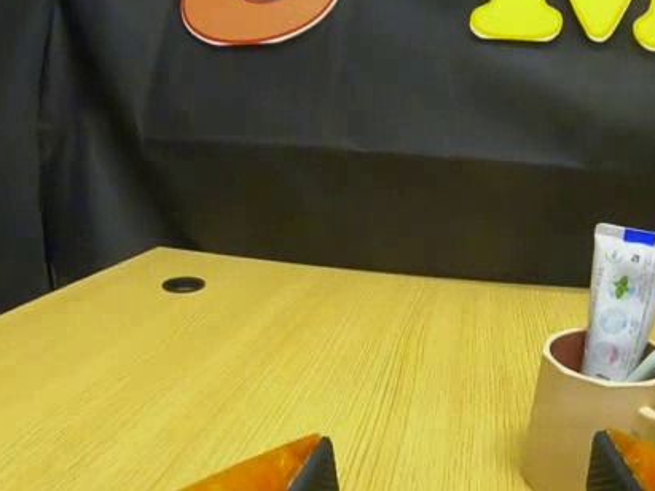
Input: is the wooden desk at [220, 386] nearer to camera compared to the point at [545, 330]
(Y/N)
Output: Y
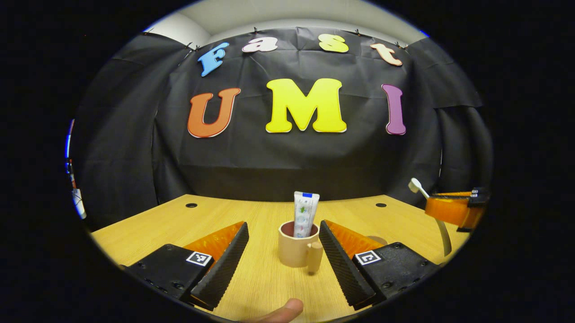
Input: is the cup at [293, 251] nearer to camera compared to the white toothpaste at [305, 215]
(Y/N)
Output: Y
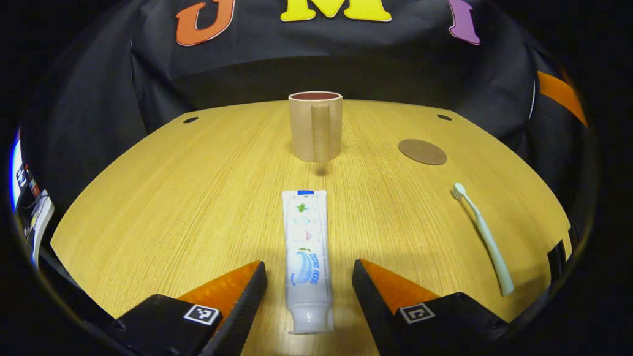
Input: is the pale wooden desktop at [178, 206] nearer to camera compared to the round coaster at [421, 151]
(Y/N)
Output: Y
